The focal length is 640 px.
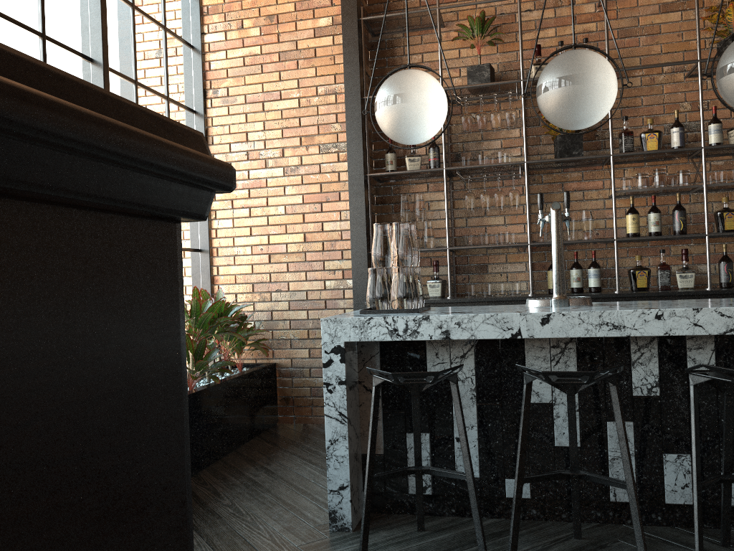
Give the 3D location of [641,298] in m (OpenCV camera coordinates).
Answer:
(1.78, 0.15, 4.13)

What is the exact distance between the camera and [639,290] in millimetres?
4362

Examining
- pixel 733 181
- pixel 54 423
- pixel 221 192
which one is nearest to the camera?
pixel 54 423

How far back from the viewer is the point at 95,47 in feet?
12.2

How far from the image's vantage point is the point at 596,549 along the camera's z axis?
2407mm

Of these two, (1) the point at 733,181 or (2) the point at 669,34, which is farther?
(2) the point at 669,34

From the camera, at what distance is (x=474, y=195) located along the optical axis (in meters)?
4.55

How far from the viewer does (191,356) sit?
12.1ft

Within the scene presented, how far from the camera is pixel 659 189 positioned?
13.9 feet

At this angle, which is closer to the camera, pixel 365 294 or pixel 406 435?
pixel 406 435

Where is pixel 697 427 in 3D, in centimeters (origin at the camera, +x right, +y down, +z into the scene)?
(113, 52, 218)

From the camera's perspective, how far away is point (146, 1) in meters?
4.34

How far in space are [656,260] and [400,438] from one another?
2720mm

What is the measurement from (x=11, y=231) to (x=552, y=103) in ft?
8.88

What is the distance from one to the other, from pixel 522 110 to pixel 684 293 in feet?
5.30

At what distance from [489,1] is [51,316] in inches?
186

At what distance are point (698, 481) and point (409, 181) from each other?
3.29 metres

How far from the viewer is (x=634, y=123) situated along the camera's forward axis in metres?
4.59

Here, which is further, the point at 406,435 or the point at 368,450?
the point at 406,435

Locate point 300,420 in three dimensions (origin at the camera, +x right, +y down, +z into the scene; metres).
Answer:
(-0.50, 1.09, 4.76)

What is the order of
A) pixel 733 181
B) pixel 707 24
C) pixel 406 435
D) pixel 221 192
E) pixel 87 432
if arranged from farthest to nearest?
pixel 707 24 > pixel 733 181 > pixel 406 435 > pixel 221 192 > pixel 87 432

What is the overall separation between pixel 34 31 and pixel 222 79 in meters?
1.75

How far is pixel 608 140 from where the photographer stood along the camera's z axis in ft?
15.2
